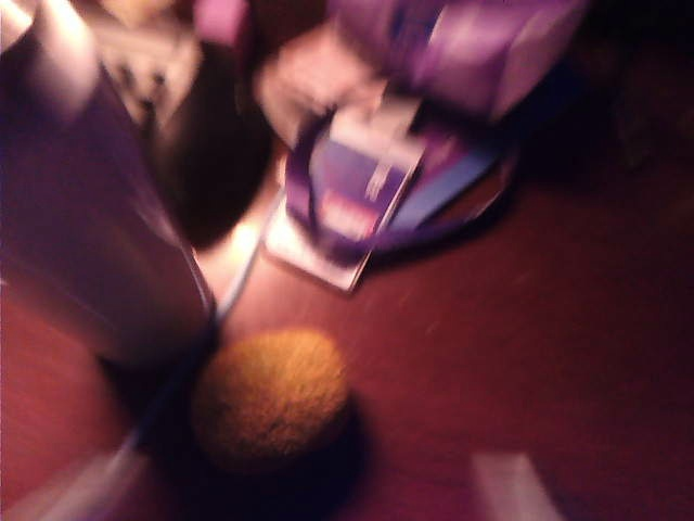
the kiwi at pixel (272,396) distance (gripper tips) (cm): 11.4
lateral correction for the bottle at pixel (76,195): left
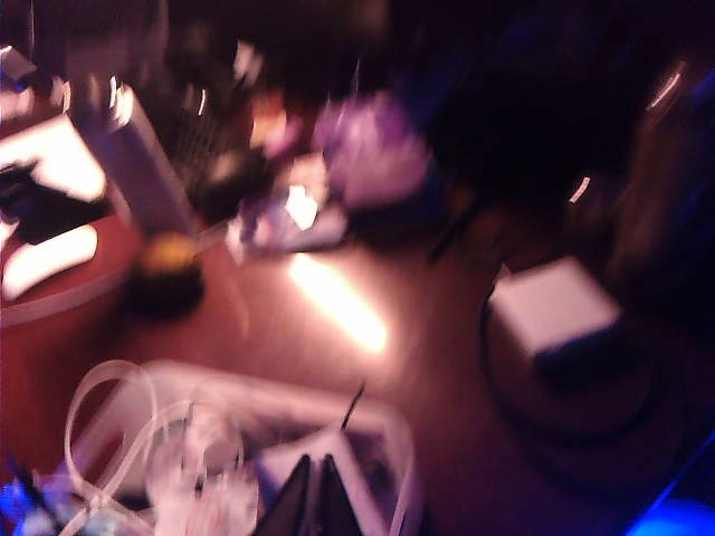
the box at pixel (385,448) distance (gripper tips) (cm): 25.1
